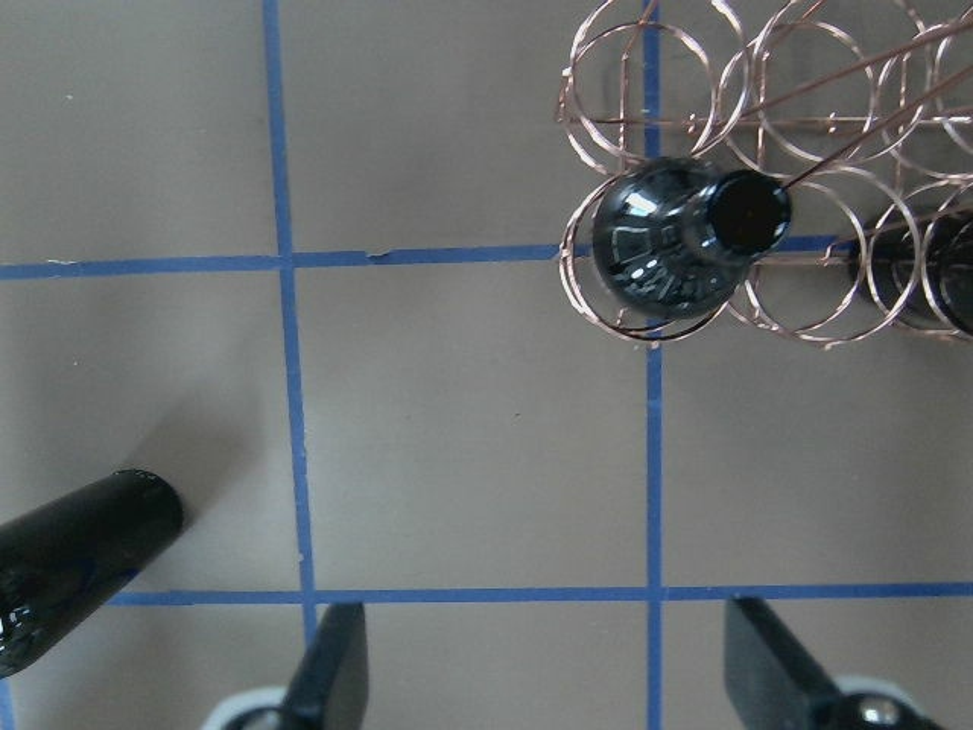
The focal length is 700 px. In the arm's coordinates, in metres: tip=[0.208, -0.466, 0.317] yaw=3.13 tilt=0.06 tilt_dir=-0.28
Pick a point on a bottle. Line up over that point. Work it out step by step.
Bottle: pixel (684, 227)
Where the gripper would land: (535, 414)
Offset right in the picture: about 0.049 m
Offset up in the picture: about 0.097 m
Picture right, in the arm's axes = (cos(yaw), sin(yaw)) = (cos(3.13), sin(3.13)) = (-1.000, 0.012)
Picture up, in the arm's axes = (-sin(yaw), cos(yaw)) = (-0.012, -1.000)
Move = offset right * picture right + offset up * picture up = 0.049 * (-1.000, 0.012) + 0.097 * (-0.012, -1.000) = (-0.050, -0.096) m
Target = tip + move = (0.208, -0.466) + (-0.050, -0.096) = (0.158, -0.562) m
Distance to move = sqrt((-0.050)^2 + (-0.096)^2) = 0.108 m
Lined up before the move (within 0.02 m)? 0.108 >= 0.02, so no
